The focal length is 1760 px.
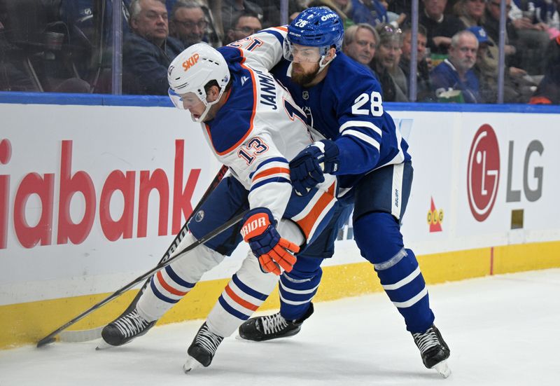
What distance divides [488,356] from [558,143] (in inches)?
168

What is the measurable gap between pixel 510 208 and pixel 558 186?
2.16 feet

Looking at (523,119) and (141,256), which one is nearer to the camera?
(141,256)

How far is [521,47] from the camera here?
10422 millimetres

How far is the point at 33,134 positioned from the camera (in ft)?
20.4

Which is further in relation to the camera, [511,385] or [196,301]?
[196,301]

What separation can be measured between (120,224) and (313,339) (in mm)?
879

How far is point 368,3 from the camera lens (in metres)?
8.84

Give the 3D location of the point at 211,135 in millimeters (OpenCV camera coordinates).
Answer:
(-216, -180, 5504)

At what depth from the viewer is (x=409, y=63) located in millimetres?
9242

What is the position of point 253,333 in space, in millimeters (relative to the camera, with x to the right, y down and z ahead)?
(-100, 537, 6699)

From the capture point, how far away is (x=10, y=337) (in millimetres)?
6250

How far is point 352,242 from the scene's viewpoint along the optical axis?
27.9ft

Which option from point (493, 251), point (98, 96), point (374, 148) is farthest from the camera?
point (493, 251)

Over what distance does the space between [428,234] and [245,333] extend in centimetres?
256

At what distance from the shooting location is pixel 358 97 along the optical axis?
5.61 m

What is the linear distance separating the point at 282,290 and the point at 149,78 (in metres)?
1.13

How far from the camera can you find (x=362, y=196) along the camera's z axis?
19.3 ft

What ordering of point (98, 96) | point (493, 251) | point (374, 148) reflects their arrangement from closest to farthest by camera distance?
point (374, 148) < point (98, 96) < point (493, 251)

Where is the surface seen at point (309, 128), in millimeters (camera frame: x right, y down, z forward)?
(102, -220, 6000)

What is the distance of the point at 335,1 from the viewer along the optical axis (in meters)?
8.45

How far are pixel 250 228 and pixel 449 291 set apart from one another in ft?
13.1

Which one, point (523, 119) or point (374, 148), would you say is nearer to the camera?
point (374, 148)
